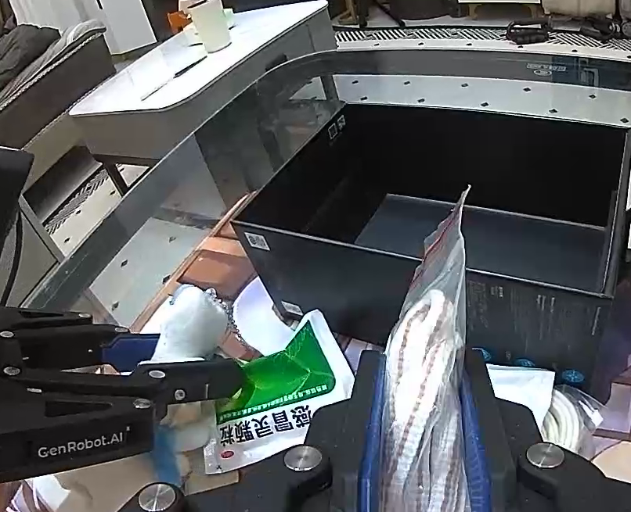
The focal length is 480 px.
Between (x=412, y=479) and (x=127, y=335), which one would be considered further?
(x=127, y=335)

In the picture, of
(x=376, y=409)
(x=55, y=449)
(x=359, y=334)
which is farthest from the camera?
(x=359, y=334)

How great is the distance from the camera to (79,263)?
42.2 centimetres

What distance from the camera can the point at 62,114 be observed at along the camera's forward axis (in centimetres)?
162.5

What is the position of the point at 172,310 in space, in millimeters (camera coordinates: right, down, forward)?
(-68, 25, 220)

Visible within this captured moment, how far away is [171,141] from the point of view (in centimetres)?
98.2

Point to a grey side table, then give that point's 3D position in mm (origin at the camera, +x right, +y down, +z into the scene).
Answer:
(210, 67), at (-251, -415, 1007)

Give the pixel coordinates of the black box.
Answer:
(443, 207)

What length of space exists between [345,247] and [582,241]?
149 mm

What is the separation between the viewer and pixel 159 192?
49.1 cm

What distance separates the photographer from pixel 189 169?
521mm

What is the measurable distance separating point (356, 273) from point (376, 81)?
434 millimetres

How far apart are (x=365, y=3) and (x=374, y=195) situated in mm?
2169

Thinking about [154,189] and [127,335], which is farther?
[154,189]

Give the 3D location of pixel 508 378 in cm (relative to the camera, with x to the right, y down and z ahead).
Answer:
(7.8, 5.1, 18.1)

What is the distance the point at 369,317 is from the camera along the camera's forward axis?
227 millimetres

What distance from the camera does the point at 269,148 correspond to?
23.87 inches

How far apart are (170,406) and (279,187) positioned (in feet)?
0.41

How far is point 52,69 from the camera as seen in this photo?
153.5cm
